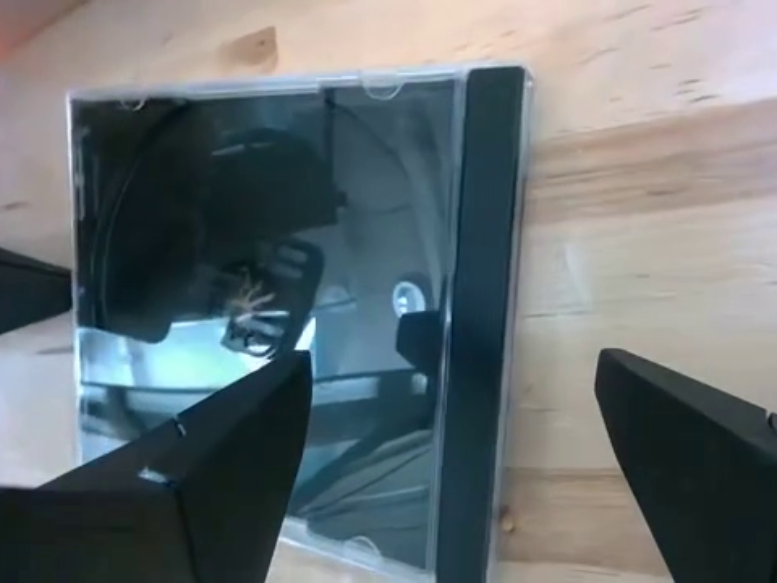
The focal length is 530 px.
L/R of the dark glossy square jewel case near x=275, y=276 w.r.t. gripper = Left
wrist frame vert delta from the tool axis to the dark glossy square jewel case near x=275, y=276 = 0.3 inches up
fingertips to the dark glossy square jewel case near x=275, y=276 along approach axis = 1.7 inches
